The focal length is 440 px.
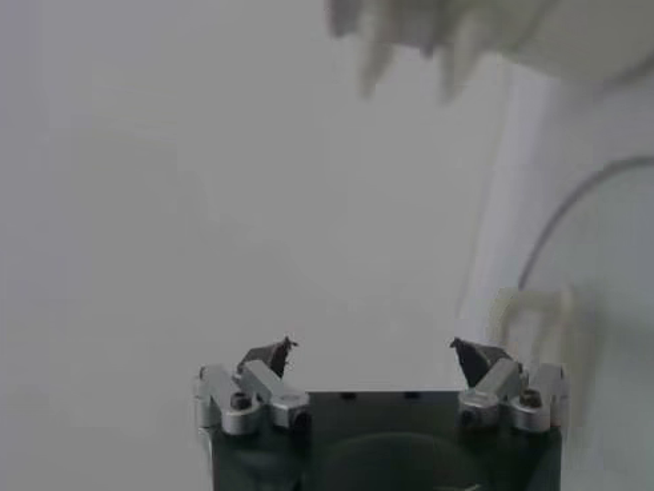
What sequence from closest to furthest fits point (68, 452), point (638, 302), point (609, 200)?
point (638, 302), point (609, 200), point (68, 452)

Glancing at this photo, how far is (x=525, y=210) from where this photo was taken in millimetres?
450

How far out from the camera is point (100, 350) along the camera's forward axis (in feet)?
1.987

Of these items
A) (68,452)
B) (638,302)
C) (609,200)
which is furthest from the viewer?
(68,452)

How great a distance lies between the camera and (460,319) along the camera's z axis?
611mm

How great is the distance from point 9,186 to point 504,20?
0.647 metres

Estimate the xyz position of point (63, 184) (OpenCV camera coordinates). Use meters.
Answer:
(-0.360, -0.083, 0.615)

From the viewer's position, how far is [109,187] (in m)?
0.615

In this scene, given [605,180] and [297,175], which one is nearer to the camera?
[605,180]

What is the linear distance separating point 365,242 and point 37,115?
19.13 inches

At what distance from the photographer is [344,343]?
1.991 feet

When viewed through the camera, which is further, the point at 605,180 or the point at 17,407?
the point at 17,407

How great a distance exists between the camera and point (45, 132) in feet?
2.031

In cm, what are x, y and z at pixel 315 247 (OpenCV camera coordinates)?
(-1.6, 0.3, 61.2)

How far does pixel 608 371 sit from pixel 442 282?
34.2cm

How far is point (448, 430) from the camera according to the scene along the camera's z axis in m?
0.145

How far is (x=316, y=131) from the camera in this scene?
2.027ft

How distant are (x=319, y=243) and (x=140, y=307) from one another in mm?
258

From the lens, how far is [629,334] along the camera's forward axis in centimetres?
25.6

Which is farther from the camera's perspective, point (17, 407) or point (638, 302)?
point (17, 407)

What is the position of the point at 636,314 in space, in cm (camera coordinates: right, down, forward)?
(18.6, 4.1, 25.2)

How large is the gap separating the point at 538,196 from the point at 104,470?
64.2cm

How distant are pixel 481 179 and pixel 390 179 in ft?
0.427
